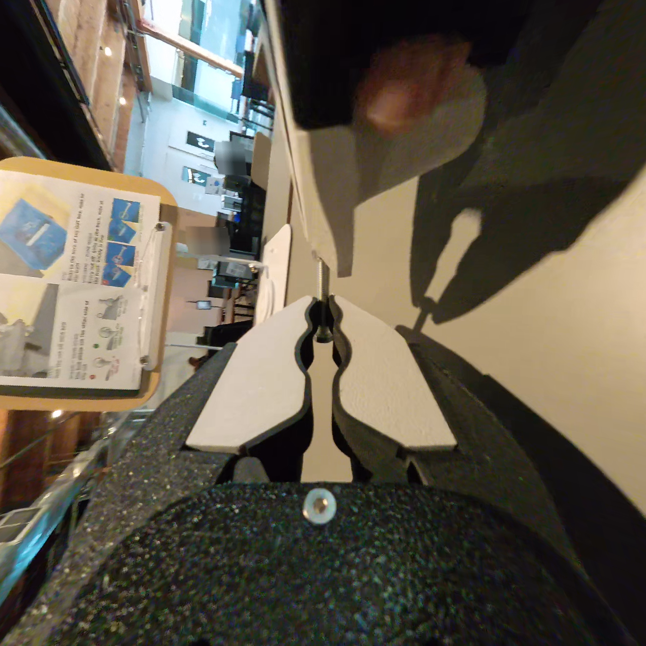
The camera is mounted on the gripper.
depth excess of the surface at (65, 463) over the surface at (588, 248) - 4617 mm
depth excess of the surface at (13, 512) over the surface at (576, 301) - 3029 mm
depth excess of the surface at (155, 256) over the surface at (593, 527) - 305 mm
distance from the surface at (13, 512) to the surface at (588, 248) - 5224 mm
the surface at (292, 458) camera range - 75 mm
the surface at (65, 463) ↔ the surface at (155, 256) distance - 6552 mm
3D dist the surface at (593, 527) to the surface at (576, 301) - 65 mm
